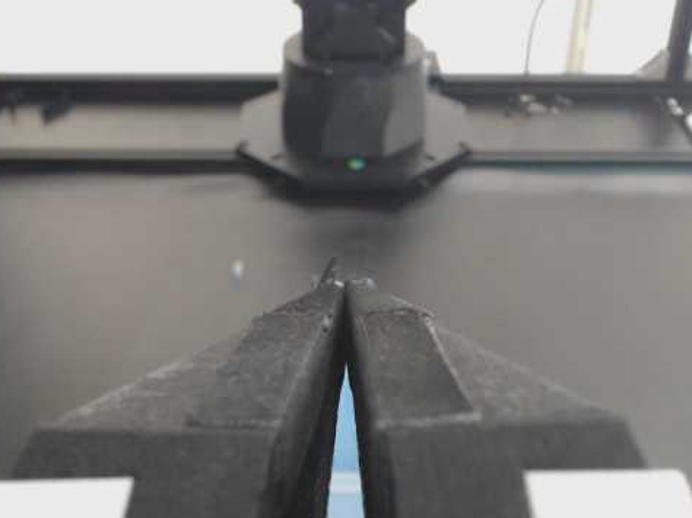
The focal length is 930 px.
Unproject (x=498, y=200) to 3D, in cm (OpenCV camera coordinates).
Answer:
(13.2, -5.0, 80.1)

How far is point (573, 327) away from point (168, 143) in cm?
43.8

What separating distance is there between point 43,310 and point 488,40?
96.3cm

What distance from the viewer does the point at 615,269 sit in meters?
0.706

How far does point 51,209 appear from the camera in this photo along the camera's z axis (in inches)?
30.79

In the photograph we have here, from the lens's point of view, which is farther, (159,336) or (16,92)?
(16,92)

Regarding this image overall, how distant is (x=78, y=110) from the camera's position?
0.961m

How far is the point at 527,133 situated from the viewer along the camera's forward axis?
2.989ft

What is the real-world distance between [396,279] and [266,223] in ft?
0.436

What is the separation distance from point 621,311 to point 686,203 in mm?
196

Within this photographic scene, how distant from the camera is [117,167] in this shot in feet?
2.794

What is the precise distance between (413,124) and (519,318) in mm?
240

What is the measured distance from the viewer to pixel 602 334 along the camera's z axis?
0.633 metres

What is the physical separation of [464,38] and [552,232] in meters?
0.746

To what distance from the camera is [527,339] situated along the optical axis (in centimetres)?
62.6

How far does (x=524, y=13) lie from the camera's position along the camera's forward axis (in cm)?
140.4

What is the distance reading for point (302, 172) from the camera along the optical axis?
0.790 m

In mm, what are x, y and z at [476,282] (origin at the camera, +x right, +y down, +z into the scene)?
(97, 17, 687)

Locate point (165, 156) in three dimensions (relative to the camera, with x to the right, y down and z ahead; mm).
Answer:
(-164, -93, 848)
